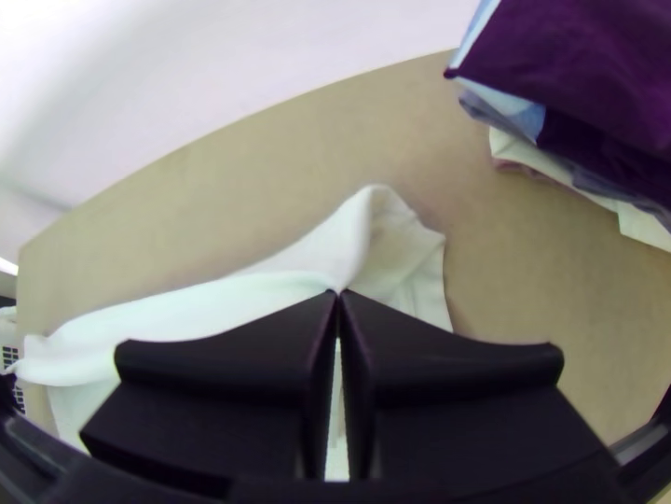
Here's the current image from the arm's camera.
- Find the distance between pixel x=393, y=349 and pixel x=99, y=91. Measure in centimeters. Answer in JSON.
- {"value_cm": 43}
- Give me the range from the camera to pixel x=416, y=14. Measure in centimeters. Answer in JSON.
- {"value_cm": 27}
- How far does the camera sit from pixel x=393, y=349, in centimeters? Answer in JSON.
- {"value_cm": 5}
